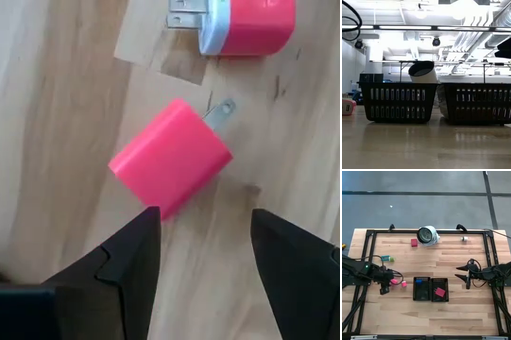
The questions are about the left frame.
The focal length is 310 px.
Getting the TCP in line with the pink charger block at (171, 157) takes 13 millimeters to the left and 19 millimeters up.
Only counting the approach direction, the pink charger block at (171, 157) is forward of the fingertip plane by 22 millimeters.
